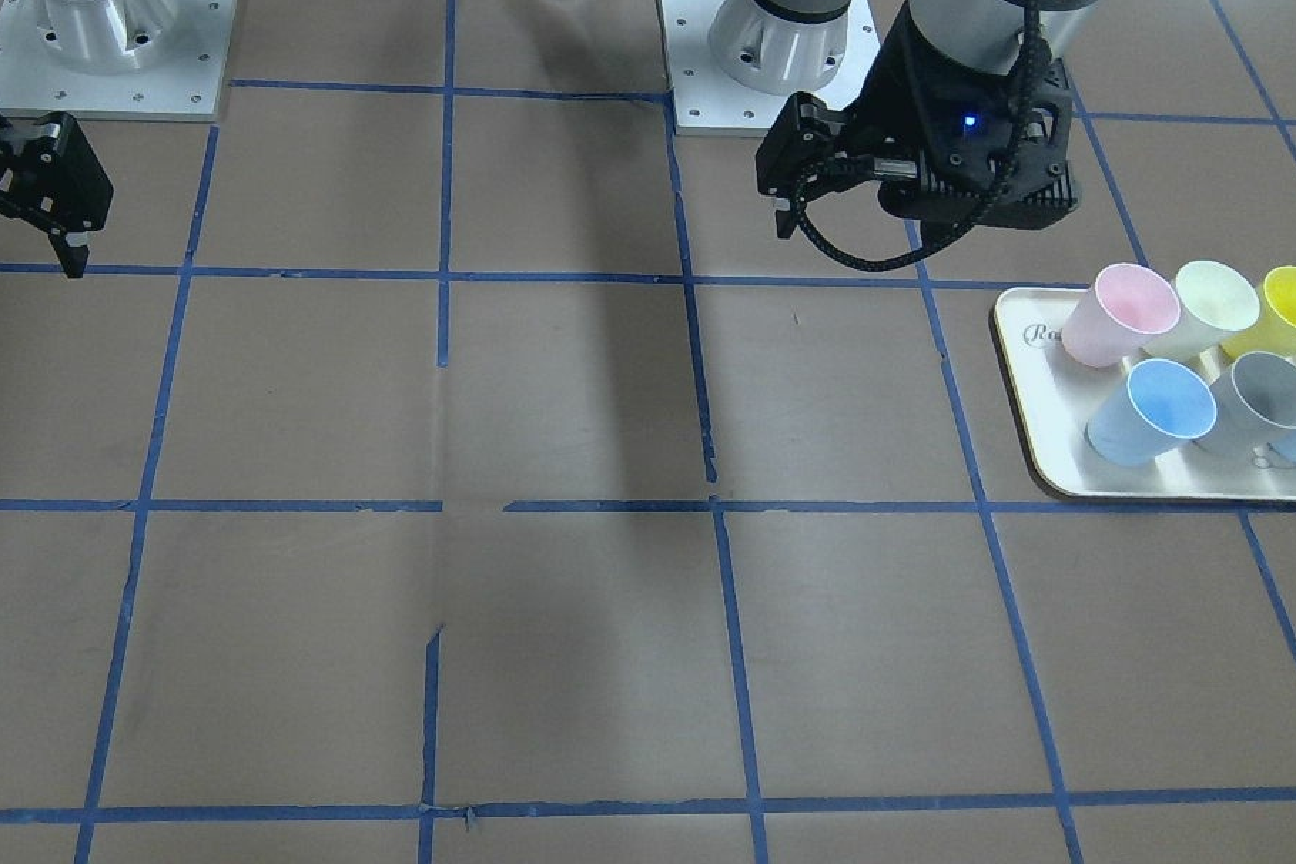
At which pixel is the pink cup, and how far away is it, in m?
(1127, 302), 0.934 m
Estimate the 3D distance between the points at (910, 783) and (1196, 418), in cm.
40.1
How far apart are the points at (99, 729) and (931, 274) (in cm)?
85.3
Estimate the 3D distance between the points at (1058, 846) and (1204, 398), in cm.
39.4
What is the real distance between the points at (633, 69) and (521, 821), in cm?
78.6
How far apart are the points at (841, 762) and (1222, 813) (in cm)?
29.1
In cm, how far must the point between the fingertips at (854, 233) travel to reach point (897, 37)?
15.6
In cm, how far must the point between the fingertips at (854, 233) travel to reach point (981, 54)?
18.6
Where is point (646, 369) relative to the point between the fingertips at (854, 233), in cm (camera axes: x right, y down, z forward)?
-9.0, 8.9, 31.3
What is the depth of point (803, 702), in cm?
78.9
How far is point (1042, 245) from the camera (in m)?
1.02
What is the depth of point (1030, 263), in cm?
101.1
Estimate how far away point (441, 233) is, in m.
0.99
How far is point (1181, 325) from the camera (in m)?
0.90
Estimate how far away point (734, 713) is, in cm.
77.8
